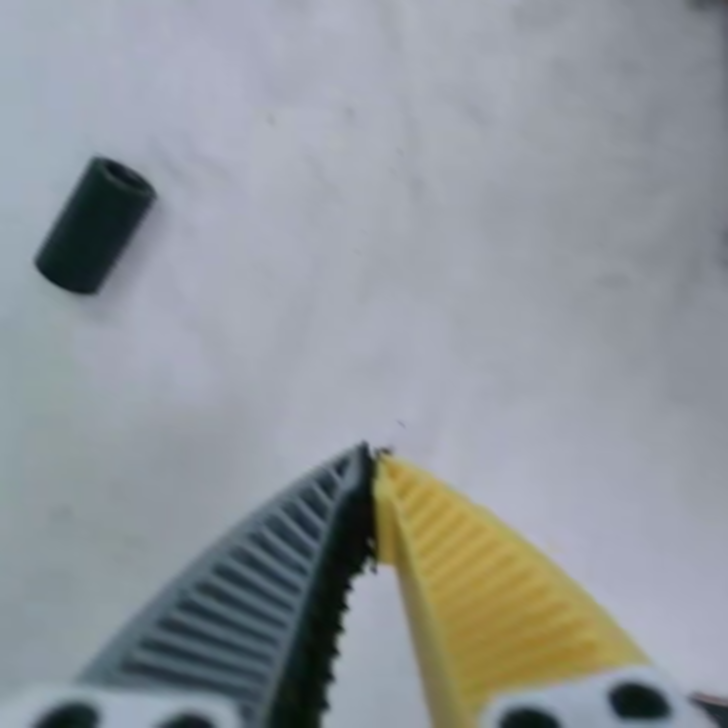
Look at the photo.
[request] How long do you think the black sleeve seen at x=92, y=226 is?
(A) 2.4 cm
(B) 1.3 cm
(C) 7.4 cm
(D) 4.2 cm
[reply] D
